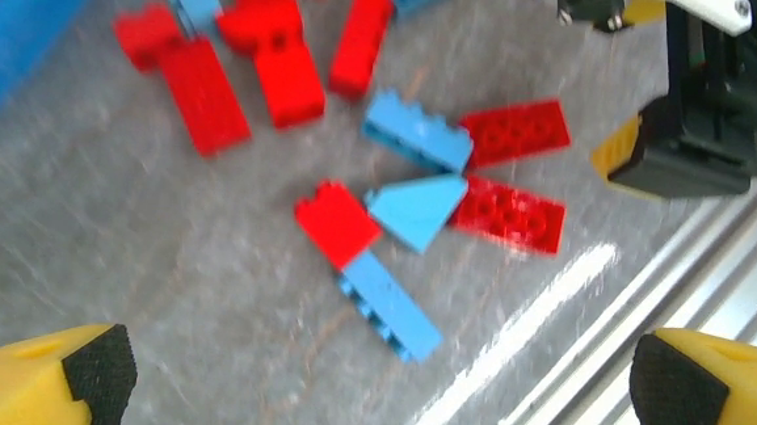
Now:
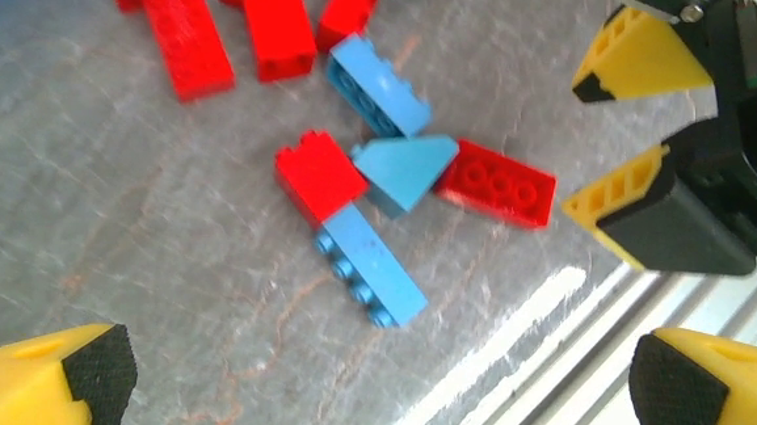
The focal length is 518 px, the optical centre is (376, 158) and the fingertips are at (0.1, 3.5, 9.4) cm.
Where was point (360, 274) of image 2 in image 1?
[379, 316]
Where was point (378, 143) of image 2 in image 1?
[389, 190]
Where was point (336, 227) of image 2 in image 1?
[353, 273]
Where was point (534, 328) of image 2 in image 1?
[549, 347]
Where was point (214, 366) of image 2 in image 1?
[252, 401]
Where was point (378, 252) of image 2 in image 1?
[394, 294]
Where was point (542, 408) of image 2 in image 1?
[562, 417]
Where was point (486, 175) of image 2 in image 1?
[495, 208]
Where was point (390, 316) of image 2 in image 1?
[408, 353]
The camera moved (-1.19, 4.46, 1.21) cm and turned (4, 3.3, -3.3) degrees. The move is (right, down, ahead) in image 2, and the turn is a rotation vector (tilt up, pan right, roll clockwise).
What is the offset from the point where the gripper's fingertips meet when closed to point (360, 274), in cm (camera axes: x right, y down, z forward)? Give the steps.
Match in image 1: (379, 316)
Lens distortion: small
With the camera's turn undone = (379, 316) rotated by (-4, -3.3, 3.3) degrees = (338, 356)
Shift in y = 356 - 274 = 82 px
Pixels from centre = 356 - 158 = 198 px
Depth = (focal length * move down - pixels from centre * move ahead) / shift = (518 * 4.46 - 198 * 1.21) / 82 = (2310.28 - 239.58) / 82 = 2070.7 / 82 = 25.3 cm
Right of the camera = (x - centre x) * depth / focal length = (360 - 376) * 25.3 / 518 = -0.8 cm
Down from the camera = (y - centre y) * depth / focal length = (274 - 158) * 25.3 / 518 = 5.7 cm
Offset = (right, down, depth) - fingertips = (-0.8, 5.7, 25.3) - (0.1, 3.5, 9.4) = (-0.9, 2.2, 15.9) cm
Between the fingers? no
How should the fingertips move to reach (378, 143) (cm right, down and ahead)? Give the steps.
Match in image 1: (389, 190)
Lens distortion: small
With the camera's turn undone = (389, 190) rotated by (-4, -3.3, 3.3) degrees = (356, 226)
Shift in y = 226 - 143 = 83 px
Pixels from centre = 226 - 158 = 68 px
Depth = (focal length * move down - pixels from centre * move ahead) / shift = (518 * 4.46 - 68 * 1.21) / 83 = (2310.28 - 82.28) / 83 = 2228 / 83 = 26.8 cm
Right of the camera = (x - centre x) * depth / focal length = (378 - 376) * 26.8 / 518 = 0.1 cm
Down from the camera = (y - centre y) * depth / focal length = (143 - 158) * 26.8 / 518 = -0.8 cm
Offset = (right, down, depth) - fingertips = (0.1, -0.8, 26.8) - (0.1, 3.5, 9.4) = (0.0, -4.3, 17.4) cm
Between the fingers? no
